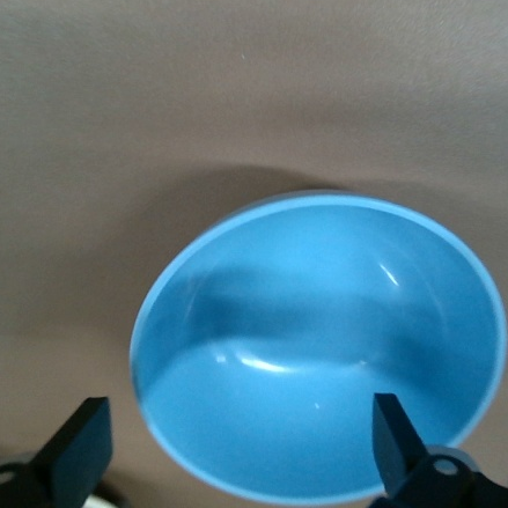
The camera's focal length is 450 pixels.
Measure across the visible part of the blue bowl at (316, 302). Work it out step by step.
Physical span ≈ 13.5 cm
Edges: (159, 442), (471, 251)
Span in the image = √((471 − 159)² + (442 − 251)²) = 366 px
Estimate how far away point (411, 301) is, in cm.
19.5
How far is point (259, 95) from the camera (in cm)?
17.5
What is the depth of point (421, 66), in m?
0.174
